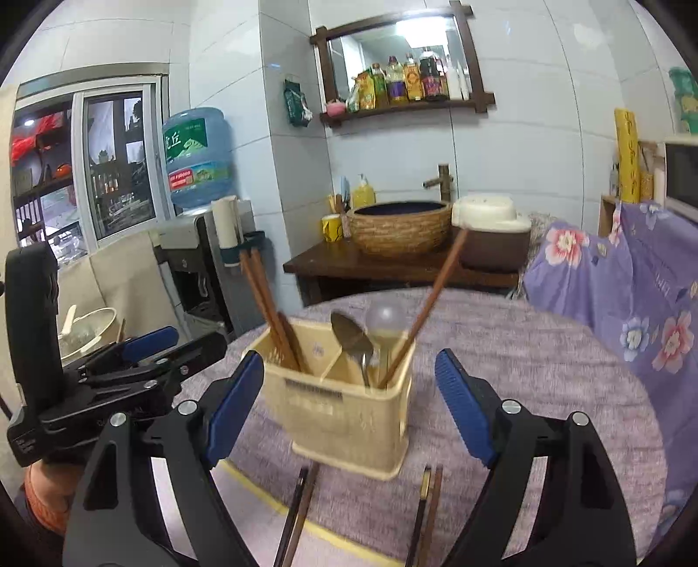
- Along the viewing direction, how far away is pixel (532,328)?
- Looks like 40.6 centimetres.
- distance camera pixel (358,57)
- Depth: 93.4 centimetres.
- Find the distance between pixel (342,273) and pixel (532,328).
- It comes to 60.2 centimetres.
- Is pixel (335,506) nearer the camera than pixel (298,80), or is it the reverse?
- Pixel (335,506), by the look of it.
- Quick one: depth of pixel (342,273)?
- It's roughly 87.5 centimetres from the lens.
